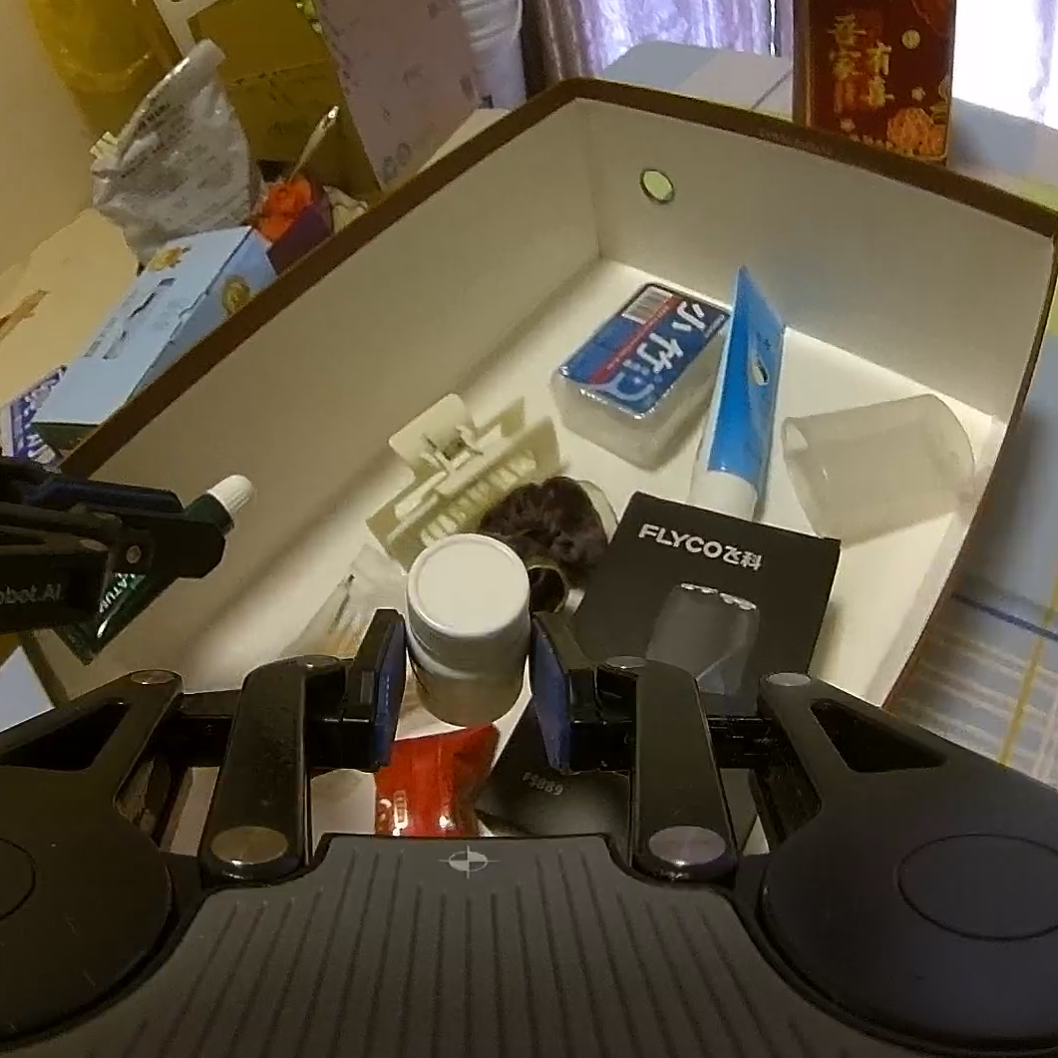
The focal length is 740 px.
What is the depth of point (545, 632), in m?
0.120
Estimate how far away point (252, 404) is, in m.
0.268
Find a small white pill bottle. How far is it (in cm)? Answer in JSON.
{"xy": [470, 625], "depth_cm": 11.6}
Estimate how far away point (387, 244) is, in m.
0.289
